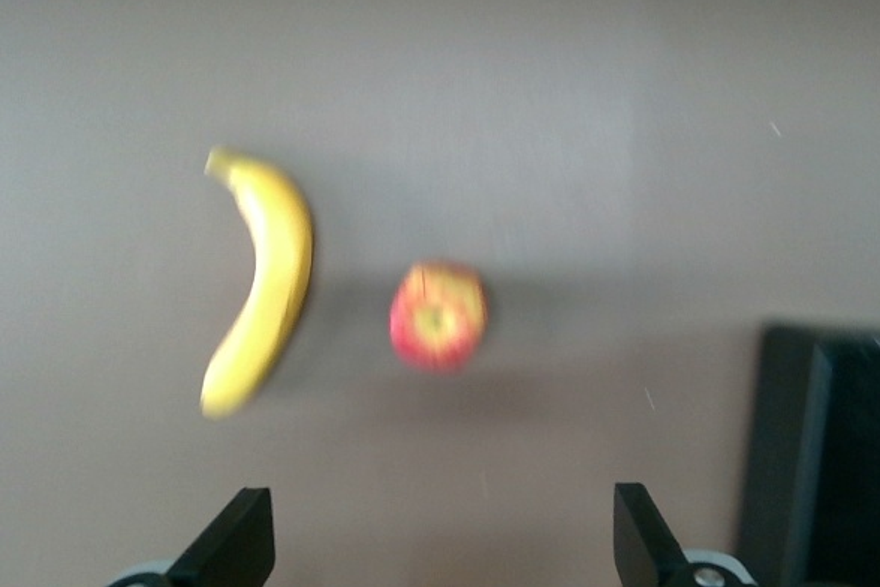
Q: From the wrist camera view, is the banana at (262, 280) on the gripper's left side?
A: yes
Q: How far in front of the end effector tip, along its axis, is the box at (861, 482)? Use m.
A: 0.203
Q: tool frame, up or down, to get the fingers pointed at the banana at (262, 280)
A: up
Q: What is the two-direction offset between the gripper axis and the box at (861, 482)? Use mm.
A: right 255, down 88
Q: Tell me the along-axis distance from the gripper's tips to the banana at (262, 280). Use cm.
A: 25.3
